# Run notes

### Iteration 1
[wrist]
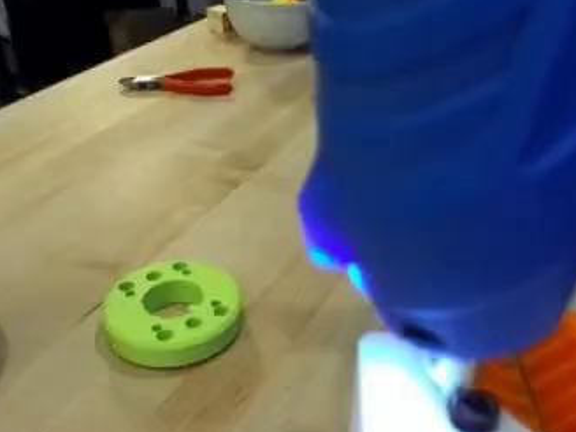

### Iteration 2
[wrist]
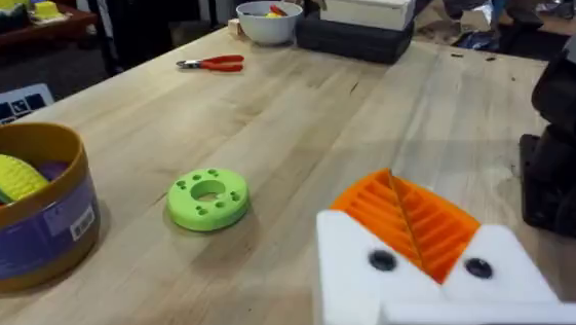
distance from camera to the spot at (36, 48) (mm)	3560
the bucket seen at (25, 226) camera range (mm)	295
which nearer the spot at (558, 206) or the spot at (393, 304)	spot at (393, 304)
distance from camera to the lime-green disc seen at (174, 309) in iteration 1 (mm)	429
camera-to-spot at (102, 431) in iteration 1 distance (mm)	351
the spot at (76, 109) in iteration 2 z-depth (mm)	611
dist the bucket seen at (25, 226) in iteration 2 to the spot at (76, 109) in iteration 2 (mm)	369
